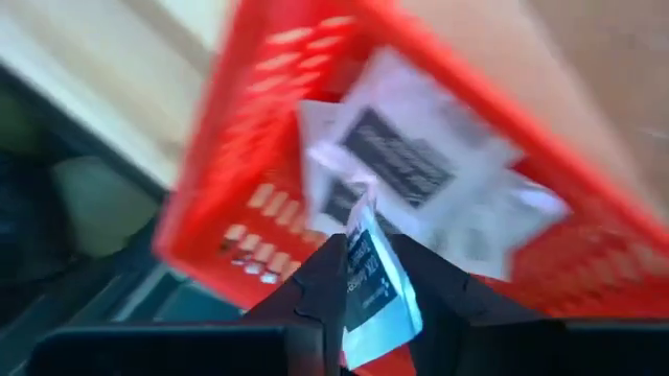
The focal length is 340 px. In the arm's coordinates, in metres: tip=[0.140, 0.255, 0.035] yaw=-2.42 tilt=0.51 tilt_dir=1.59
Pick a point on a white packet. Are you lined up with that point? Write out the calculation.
White packet: at (382, 316)
Going straight down, the gripper lands at: (373, 247)
Offset right in the image ≈ 0.009 m
Offset up in the image ≈ 0.006 m, ignoring height (the point only appears below the landing spot because of the viewpoint)
Image right, in the arm's axes = (cos(yaw), sin(yaw)) = (cos(-2.42), sin(-2.42)) = (-0.751, -0.661)
Image up, in the arm's axes = (-sin(yaw), cos(yaw)) = (0.661, -0.751)
Move = offset right × image right + offset up × image up = 0.009 × (-0.751, -0.661) + 0.006 × (0.661, -0.751) = (-0.003, -0.010) m
Target = tip + move = (0.140, 0.255) + (-0.003, -0.010) = (0.137, 0.245) m
Length of the move = √((-0.003)² + (-0.010)²) = 0.010 m
Lined up (within 0.02 m)? 0.010 < 0.02, so yes
